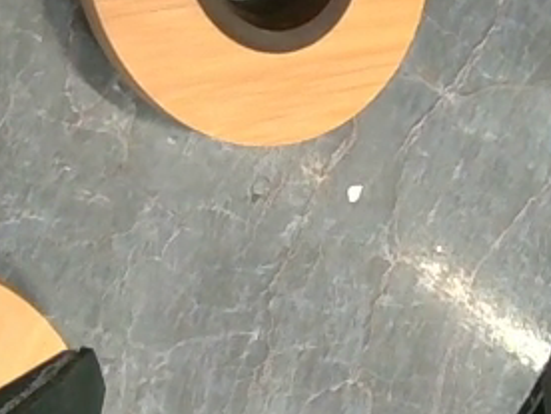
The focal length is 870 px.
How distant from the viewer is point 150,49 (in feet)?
0.839

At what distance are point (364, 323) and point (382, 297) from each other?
13mm

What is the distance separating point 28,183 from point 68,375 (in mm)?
153

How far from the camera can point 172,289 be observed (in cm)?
30.5

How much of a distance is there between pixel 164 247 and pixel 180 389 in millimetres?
54

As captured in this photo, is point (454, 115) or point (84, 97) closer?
point (84, 97)

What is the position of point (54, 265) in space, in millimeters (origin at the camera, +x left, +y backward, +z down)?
(71, -282, 19)

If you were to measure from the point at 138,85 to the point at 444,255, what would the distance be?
0.163 m

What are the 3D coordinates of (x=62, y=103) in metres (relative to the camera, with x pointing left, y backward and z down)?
(0.065, -0.274, -0.032)

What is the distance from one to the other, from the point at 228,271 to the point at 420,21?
120mm

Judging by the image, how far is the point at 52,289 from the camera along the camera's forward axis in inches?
11.17

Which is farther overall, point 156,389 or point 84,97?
point 156,389

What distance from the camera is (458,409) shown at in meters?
0.386

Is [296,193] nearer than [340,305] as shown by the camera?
Yes

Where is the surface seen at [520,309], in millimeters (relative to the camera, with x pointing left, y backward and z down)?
(-114, -392, 47)

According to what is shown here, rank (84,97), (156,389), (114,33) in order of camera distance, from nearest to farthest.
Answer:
(114,33), (84,97), (156,389)

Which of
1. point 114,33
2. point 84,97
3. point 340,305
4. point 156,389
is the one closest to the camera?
point 114,33

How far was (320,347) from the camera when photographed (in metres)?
0.341

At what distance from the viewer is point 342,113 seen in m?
0.292

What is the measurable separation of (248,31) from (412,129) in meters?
0.098

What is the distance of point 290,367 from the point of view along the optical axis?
335mm

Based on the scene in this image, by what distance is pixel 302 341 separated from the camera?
0.336m

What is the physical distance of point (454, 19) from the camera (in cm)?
33.9
